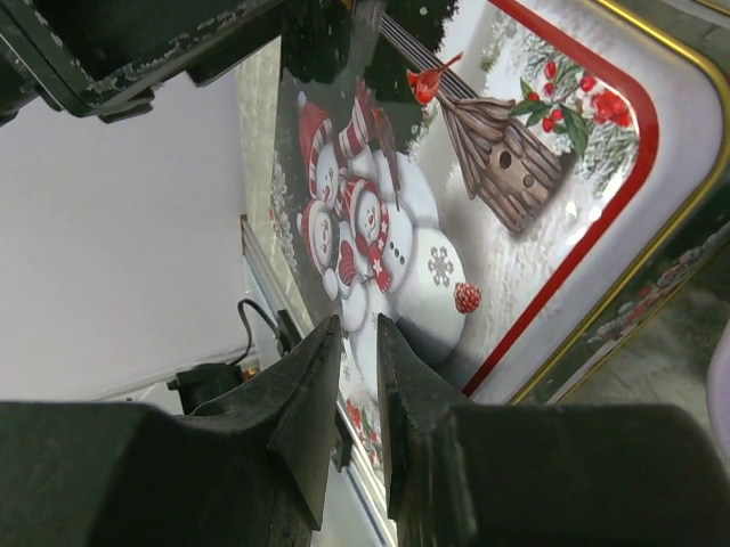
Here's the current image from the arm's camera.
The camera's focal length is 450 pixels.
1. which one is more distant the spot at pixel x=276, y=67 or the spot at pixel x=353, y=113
The spot at pixel x=276, y=67
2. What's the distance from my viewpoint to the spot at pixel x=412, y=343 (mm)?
136 mm
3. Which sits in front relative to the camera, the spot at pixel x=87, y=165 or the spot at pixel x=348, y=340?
The spot at pixel x=348, y=340
